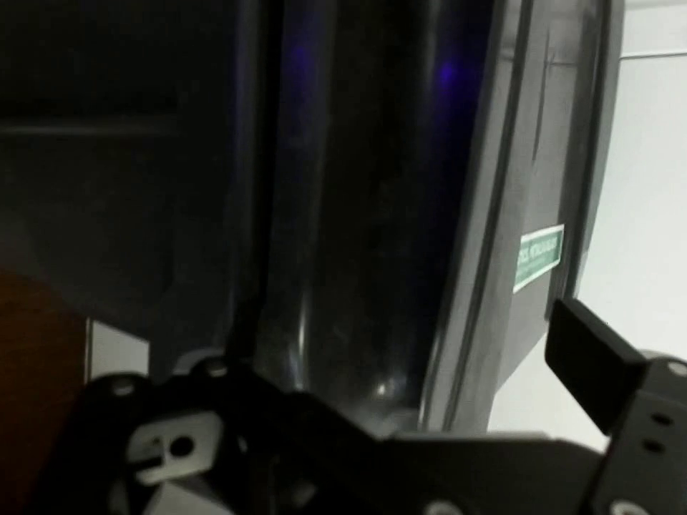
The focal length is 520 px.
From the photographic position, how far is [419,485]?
75mm

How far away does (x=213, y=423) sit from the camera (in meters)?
0.107

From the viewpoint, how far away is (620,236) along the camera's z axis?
620mm

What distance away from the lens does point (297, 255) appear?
6.00 inches

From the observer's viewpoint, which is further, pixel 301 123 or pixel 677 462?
pixel 301 123

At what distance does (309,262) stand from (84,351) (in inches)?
41.41

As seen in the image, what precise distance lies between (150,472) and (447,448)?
6.1 centimetres

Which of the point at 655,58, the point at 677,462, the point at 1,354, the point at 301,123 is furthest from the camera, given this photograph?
the point at 1,354

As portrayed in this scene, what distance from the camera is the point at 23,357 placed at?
930 millimetres

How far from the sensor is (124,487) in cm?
8.2

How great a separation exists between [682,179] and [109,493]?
2.174ft

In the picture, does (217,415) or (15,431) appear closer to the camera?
(217,415)

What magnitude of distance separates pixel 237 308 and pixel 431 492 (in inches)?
3.62

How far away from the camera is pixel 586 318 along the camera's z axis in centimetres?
14.7

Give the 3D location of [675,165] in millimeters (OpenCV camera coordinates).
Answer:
(358, -100, 596)

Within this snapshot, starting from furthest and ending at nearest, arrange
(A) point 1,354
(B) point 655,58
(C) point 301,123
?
(A) point 1,354, (B) point 655,58, (C) point 301,123

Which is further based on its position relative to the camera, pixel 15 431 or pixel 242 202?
pixel 15 431

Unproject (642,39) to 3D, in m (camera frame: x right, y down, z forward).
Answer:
(0.330, -0.242, 0.609)

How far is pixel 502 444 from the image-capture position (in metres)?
0.097

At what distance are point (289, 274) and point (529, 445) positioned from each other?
80 millimetres

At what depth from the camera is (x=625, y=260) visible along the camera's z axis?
2.028 feet

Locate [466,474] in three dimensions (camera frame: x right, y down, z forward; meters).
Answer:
(0.020, 0.036, 0.088)
